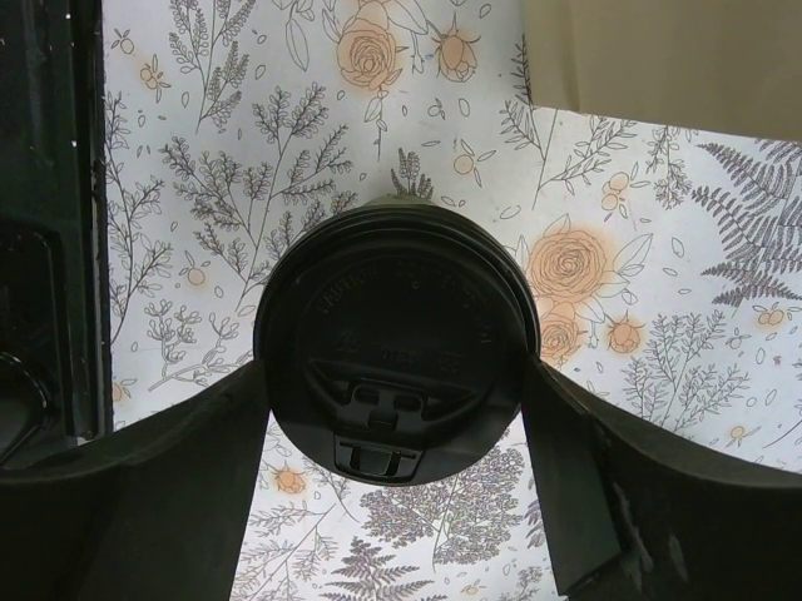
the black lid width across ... 83mm
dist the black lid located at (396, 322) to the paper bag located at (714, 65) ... 91mm
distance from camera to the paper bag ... 93mm
